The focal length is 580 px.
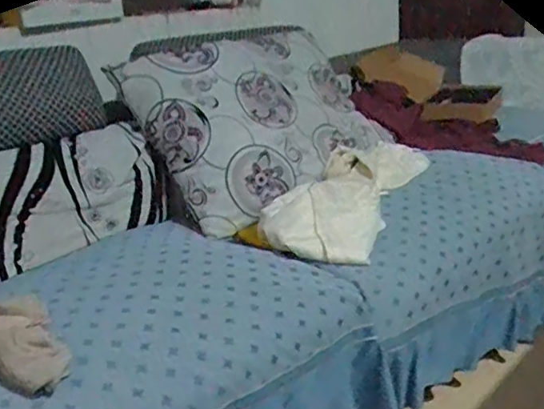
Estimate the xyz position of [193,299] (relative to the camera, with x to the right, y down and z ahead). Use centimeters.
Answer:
(-14.5, 17.5, 106.9)

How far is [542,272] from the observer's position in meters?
1.661

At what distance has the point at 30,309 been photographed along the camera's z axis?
3.168 feet

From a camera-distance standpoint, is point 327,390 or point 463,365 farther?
point 463,365

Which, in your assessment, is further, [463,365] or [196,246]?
[463,365]

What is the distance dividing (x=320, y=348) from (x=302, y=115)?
29.94 inches

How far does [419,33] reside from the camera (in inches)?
99.67

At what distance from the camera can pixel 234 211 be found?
4.769 ft

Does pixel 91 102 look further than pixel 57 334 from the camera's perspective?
Yes

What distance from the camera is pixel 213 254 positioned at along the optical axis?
1.222 meters

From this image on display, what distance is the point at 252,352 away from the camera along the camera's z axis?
3.320 ft

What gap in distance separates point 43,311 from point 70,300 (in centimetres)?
6.0

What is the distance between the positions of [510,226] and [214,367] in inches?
35.74

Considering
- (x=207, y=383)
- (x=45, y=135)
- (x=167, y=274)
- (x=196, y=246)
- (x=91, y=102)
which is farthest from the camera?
(x=91, y=102)

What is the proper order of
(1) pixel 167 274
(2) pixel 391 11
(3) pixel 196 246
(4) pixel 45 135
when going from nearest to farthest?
(1) pixel 167 274, (3) pixel 196 246, (4) pixel 45 135, (2) pixel 391 11

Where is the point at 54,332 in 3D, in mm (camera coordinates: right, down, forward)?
(-353, 207, 942)

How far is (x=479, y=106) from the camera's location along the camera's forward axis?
2.083 meters

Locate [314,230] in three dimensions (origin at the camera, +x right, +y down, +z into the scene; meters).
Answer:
(0.097, 0.058, 1.320)

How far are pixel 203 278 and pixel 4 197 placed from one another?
0.465 meters

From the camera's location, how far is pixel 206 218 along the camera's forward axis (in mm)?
1443

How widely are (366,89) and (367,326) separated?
111.3 cm

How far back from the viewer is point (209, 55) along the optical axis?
1596mm

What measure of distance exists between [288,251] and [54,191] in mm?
538
